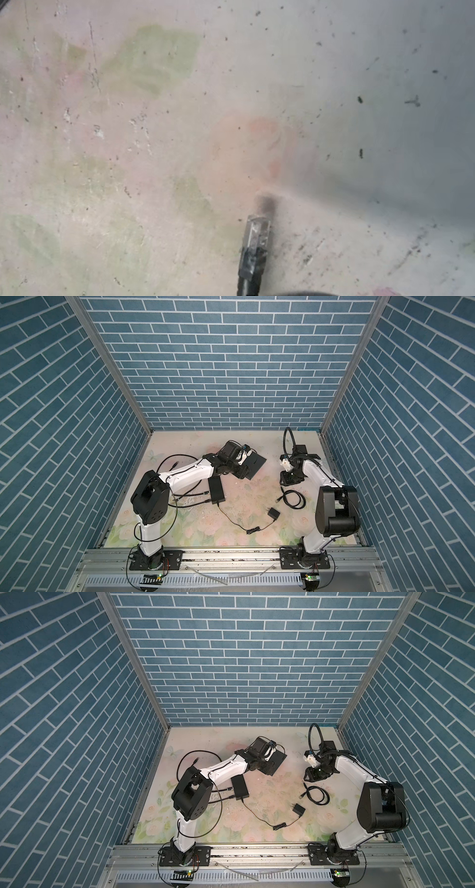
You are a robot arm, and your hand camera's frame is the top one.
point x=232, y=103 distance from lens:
147 mm.
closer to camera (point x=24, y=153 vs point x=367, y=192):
Point x=367, y=192.
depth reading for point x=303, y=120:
143 mm.
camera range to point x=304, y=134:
143 mm.
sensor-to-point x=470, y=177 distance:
134 mm.
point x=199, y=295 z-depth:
163 mm.
